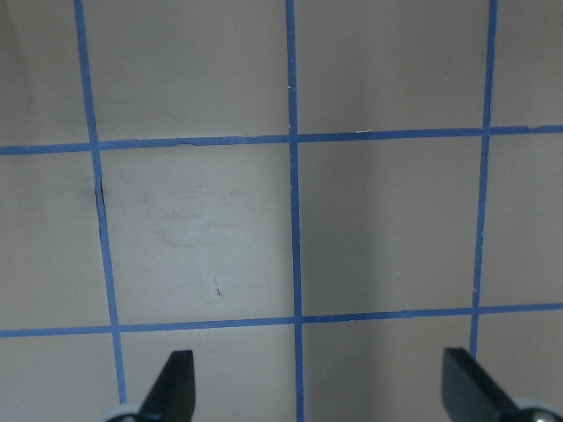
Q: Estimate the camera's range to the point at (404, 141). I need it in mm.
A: Roughly 505mm.
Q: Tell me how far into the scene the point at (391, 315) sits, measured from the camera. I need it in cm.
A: Around 54.7cm.
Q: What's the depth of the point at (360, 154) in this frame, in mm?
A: 506mm, roughly.
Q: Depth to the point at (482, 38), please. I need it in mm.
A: 487mm or so.
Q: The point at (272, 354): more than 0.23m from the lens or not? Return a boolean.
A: True
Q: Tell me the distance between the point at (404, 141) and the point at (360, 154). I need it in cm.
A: Somewhere around 5.7cm.
